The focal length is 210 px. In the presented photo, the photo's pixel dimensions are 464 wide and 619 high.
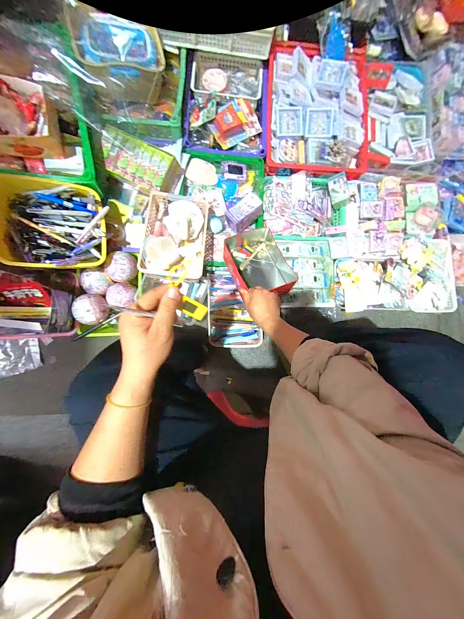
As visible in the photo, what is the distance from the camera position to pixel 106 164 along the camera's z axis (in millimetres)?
637

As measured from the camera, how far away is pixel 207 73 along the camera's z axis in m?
0.771

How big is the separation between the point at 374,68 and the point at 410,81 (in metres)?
0.149

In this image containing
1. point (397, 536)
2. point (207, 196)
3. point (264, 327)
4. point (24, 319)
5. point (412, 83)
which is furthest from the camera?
point (412, 83)

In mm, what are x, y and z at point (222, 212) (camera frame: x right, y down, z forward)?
(-34, -333, 724)

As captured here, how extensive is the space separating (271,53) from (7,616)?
133.7 centimetres

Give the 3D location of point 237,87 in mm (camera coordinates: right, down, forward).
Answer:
(20, -836, 796)

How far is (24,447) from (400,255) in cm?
145.7

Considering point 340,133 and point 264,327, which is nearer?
point 264,327

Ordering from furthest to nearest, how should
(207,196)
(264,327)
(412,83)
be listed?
(412,83) → (207,196) → (264,327)

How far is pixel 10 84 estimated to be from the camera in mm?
493

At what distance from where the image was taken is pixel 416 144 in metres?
0.797

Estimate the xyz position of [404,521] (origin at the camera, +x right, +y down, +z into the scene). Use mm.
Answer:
(124, 153, 153)

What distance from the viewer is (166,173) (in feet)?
2.075

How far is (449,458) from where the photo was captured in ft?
0.616

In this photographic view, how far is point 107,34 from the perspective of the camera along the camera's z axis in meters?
0.550

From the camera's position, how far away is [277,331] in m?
0.480

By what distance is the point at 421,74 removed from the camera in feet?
2.721

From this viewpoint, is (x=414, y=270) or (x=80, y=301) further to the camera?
(x=414, y=270)

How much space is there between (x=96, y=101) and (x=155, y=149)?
7.58 inches

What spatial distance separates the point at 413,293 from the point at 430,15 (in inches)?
42.60

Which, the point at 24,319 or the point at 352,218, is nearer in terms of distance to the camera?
the point at 24,319

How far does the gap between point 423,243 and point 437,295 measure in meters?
0.187
